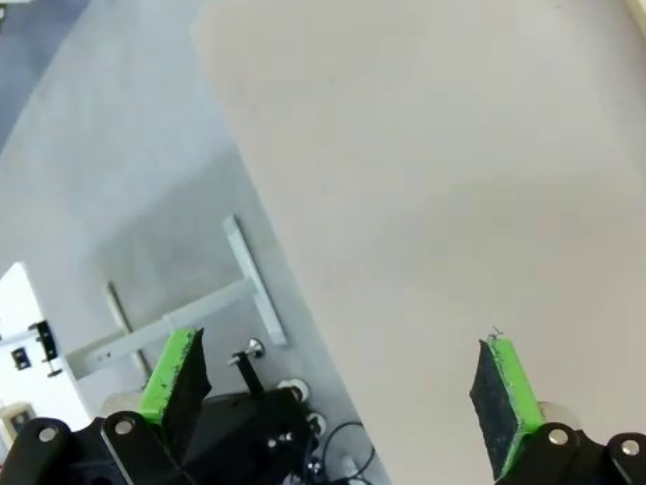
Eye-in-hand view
What's the depth to pixel (49, 46)? No need to be exact. Estimated at 229 centimetres.
What's the depth to pixel (455, 199)? No need to be exact. Estimated at 38 centimetres.
What's the depth to pixel (316, 279)? No need to be exact. Estimated at 48 centimetres.
What's the depth to pixel (63, 188)? No need to be exact. Estimated at 246 centimetres.
What's the depth to pixel (333, 166)? No need to be exact. Estimated at 44 centimetres.
What's the depth to pixel (494, 140)? No need to be exact. Estimated at 35 centimetres.
Along the viewing direction, how far away is pixel (184, 141)? No need to be exact. Looks like 180 centimetres.
